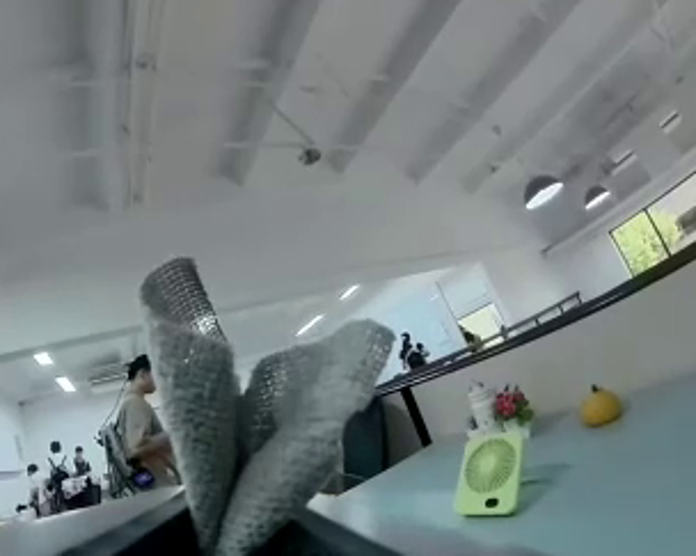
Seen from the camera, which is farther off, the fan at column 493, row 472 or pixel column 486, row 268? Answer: Pixel column 486, row 268
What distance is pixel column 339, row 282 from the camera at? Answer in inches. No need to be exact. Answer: 149 inches
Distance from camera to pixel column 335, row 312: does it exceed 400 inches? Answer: No
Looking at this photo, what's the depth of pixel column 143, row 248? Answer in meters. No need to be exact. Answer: 2.69 meters
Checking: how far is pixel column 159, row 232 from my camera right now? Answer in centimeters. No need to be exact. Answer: 284 centimeters
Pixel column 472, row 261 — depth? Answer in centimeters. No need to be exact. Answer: 530 centimeters
